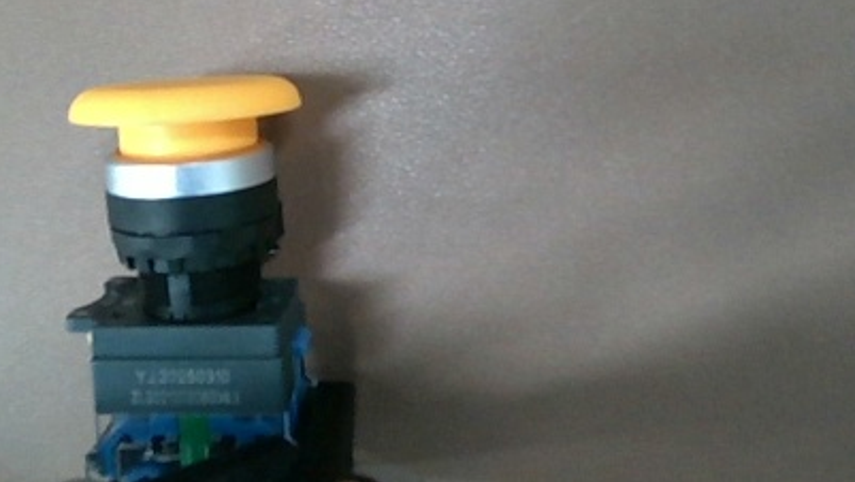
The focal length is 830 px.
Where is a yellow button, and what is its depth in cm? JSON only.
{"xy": [180, 118], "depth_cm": 13.2}
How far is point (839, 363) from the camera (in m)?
0.134
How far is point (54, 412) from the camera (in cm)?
19.0
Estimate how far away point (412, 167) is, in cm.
15.6
